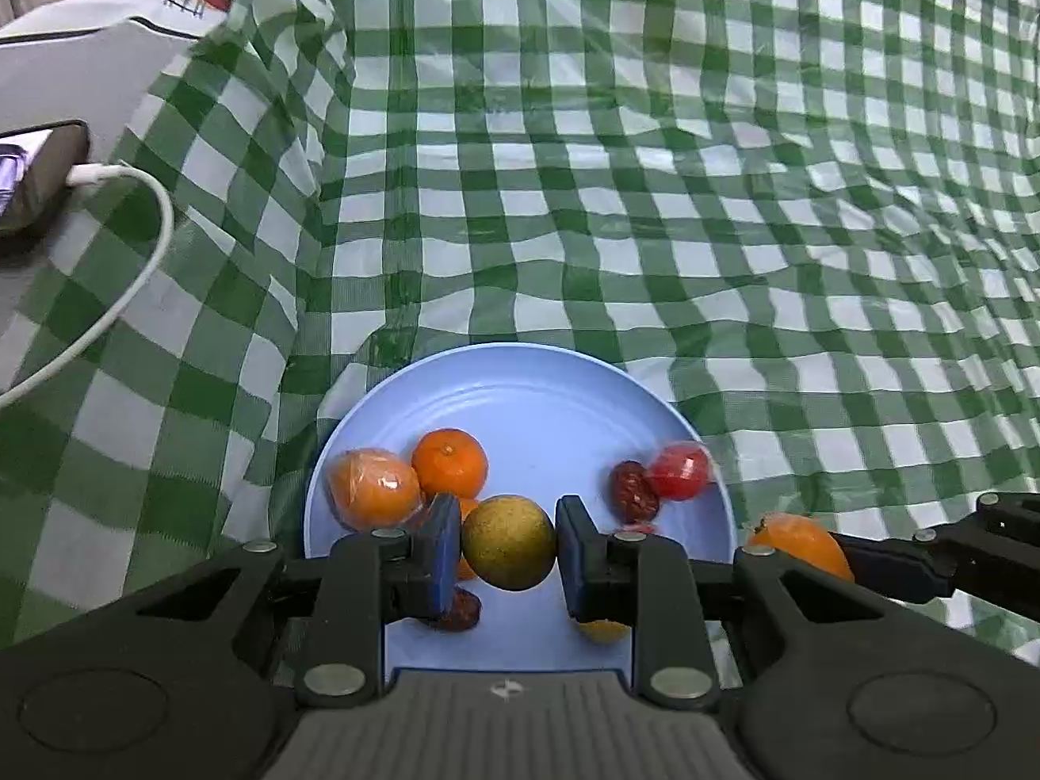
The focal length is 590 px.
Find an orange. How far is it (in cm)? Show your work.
Position in the image: (451, 464)
Endpoints: (411, 460), (487, 465)
Span in pixels = sqrt((487 - 411)**2 + (465 - 460)**2) = 76 px
Real span ~ 3.6 cm
Distance from the camera = focal length * real span / span in pixels = 590 * 3.6 / 76 = 27.9 cm
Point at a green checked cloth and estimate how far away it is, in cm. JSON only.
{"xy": [790, 131], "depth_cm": 53.0}
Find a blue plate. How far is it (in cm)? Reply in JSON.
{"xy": [557, 417], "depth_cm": 31.4}
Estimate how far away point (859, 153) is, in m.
0.531
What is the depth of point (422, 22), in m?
0.462
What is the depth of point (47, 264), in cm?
17.4
